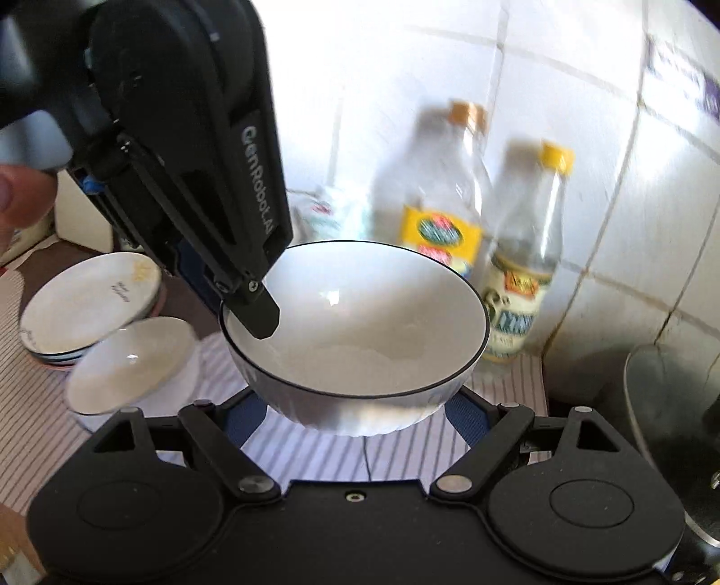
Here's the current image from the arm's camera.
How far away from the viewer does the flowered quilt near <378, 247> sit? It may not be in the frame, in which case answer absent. absent
whether the surface at <556, 116> is farther from the viewer than the surface at <332, 166>
(Y/N) N.
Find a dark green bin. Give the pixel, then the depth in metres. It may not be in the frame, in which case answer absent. absent
